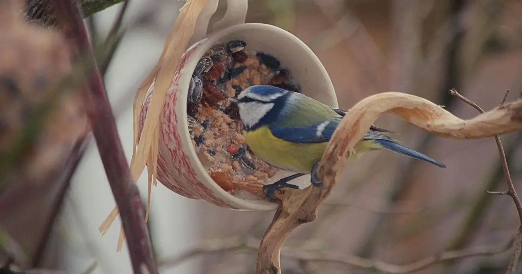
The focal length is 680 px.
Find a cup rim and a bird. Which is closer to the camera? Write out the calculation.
Cup rim: at (183, 115), depth ≈ 32.7 cm
Bird: at (299, 133), depth ≈ 36.2 cm
Compare the depths: 32.7 < 36.2
Closer to the camera: cup rim
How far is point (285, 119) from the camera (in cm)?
37.0
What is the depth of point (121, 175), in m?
0.255
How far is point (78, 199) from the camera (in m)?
0.387
